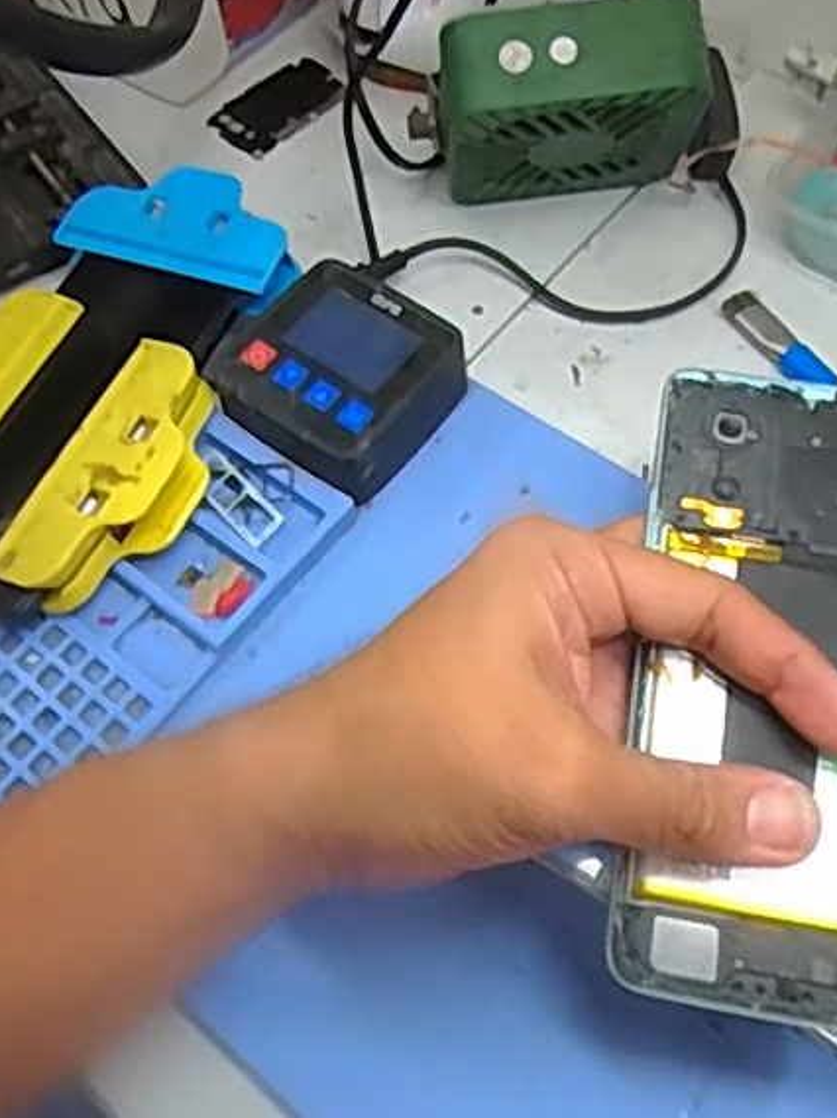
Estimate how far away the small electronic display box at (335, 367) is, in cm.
40.9
